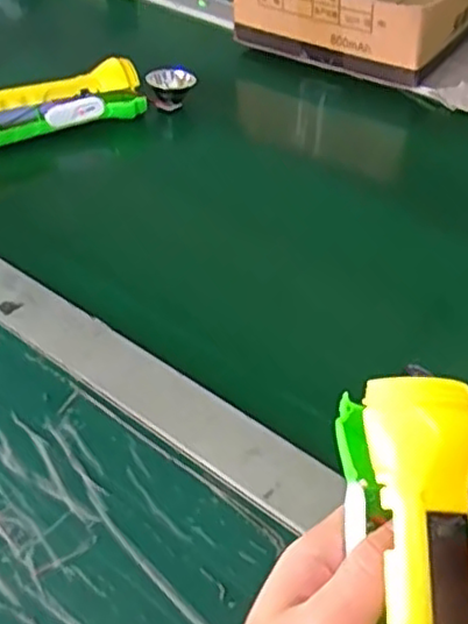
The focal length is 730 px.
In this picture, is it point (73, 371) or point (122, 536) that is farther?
point (73, 371)

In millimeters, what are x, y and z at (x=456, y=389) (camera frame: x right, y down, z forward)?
(83, 29, 268)

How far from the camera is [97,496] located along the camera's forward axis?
38.4 cm

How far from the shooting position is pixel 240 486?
38.2 centimetres

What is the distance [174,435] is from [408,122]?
439 millimetres

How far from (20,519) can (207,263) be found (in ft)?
0.990

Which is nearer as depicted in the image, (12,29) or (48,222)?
(48,222)

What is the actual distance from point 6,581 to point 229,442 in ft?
0.416

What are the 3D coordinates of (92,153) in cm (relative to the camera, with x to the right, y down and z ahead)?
(-12.9, -14.5, 66.9)

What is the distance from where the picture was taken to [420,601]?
24.1 cm

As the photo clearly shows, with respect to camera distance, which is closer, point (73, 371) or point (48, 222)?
point (73, 371)

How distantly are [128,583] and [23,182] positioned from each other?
1.378ft

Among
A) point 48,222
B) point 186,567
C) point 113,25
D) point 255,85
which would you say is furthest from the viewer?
point 113,25

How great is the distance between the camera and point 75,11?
112.7 cm

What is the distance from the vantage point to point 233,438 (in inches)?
15.78

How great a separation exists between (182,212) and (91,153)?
10.3 cm

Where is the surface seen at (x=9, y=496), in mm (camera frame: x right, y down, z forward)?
(-115, 95, 384)

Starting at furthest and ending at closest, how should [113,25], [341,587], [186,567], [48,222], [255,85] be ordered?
[113,25], [255,85], [48,222], [186,567], [341,587]

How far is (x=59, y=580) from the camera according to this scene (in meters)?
0.353

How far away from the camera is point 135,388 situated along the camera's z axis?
422 millimetres

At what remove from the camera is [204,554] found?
0.354m

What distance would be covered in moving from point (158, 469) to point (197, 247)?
0.281 meters

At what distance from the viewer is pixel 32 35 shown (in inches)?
45.22
